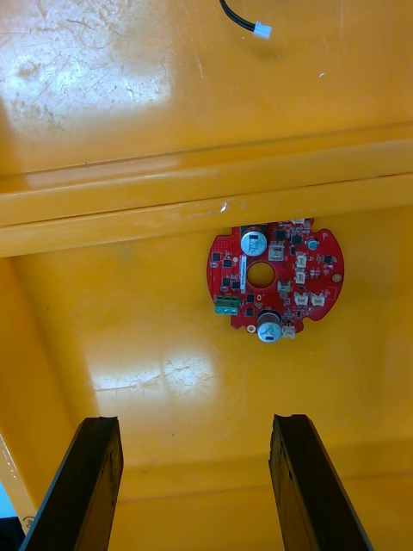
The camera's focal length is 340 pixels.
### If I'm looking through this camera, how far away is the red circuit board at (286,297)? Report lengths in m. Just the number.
0.234

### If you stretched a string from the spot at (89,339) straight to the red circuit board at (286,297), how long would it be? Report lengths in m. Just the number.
0.152

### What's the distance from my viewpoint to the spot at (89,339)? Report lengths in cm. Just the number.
26.1

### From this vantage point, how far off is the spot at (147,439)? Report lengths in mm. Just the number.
298

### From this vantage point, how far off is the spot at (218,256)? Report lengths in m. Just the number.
0.233

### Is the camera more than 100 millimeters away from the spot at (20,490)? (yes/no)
Yes

